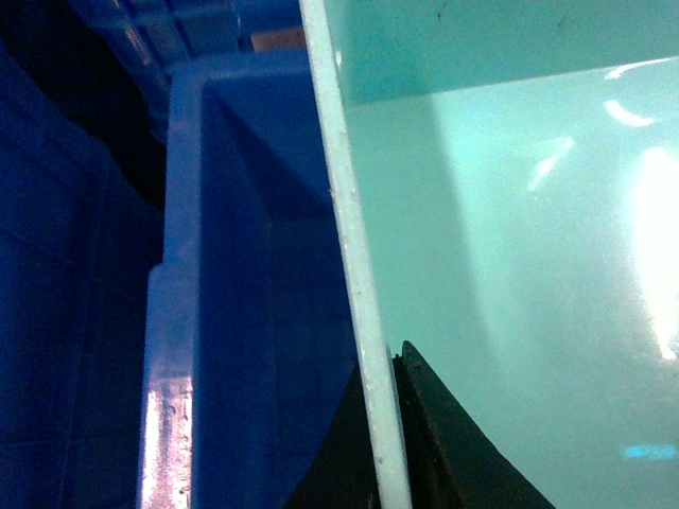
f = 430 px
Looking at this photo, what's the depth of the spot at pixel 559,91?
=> about 17.3 centimetres
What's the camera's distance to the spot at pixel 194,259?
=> about 18.4 centimetres
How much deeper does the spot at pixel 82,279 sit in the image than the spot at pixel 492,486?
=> about 30.1 centimetres
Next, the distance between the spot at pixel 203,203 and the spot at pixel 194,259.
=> about 3.0 centimetres
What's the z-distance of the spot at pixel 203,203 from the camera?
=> about 19.8 centimetres
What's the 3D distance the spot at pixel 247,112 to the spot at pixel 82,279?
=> about 23.4 centimetres
